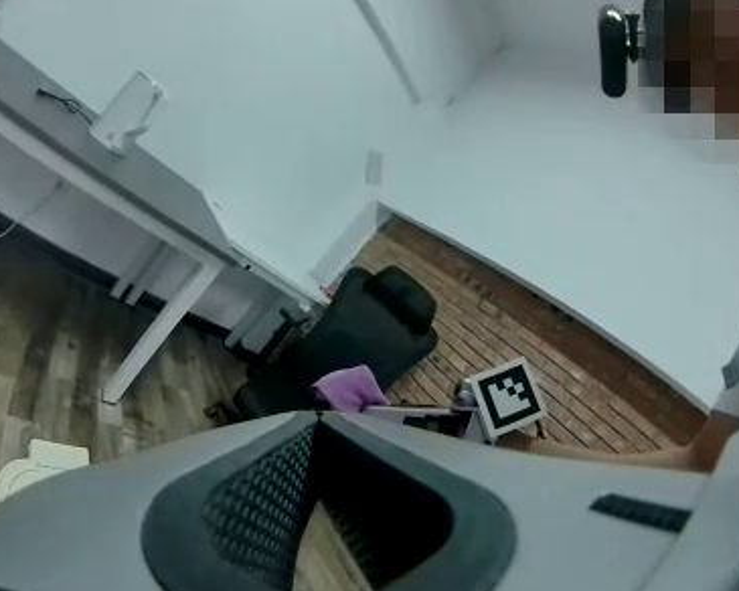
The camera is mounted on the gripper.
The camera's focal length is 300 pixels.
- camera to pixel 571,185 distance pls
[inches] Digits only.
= 52.5
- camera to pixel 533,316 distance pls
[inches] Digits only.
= 53.0
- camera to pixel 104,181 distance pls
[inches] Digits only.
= 20.4
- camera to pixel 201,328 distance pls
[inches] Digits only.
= 69.3
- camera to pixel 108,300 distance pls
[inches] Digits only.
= 47.9
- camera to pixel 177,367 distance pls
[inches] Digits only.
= 52.4
